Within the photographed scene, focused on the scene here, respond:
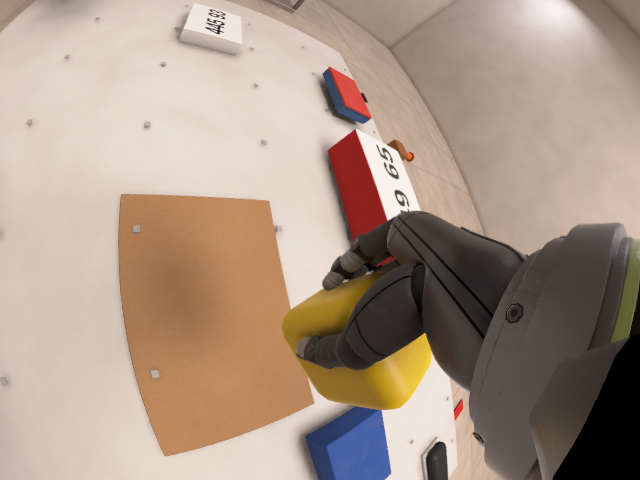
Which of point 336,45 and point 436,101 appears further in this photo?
point 436,101

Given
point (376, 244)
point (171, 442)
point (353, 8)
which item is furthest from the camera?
point (353, 8)

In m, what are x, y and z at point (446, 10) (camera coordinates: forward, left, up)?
(1.683, -1.446, 2.623)

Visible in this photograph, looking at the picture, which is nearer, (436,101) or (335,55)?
(335,55)

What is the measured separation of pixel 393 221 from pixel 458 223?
1.46 meters

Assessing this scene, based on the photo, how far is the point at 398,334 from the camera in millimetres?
73

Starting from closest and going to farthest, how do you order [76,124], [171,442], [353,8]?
[171,442]
[76,124]
[353,8]

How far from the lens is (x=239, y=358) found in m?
0.34

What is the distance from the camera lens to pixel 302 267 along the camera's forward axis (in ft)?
1.58

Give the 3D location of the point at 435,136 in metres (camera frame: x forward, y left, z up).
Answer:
(1.782, -0.961, 0.861)

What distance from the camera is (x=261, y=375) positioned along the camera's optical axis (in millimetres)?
350

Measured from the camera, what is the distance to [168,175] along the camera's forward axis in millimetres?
359

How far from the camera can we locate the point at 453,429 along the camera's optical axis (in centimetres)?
65.6

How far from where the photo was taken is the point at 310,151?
0.62m

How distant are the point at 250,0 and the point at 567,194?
2471mm

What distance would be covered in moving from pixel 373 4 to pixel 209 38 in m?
2.45

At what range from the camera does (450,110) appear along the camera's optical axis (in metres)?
1.94

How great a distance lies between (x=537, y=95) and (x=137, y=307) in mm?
2682

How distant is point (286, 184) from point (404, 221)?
0.45 metres

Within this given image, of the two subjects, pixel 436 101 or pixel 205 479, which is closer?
pixel 205 479

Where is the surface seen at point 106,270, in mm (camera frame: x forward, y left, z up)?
(255, 300, -43)

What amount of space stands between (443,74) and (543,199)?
156.1 cm

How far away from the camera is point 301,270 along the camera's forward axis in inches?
18.81
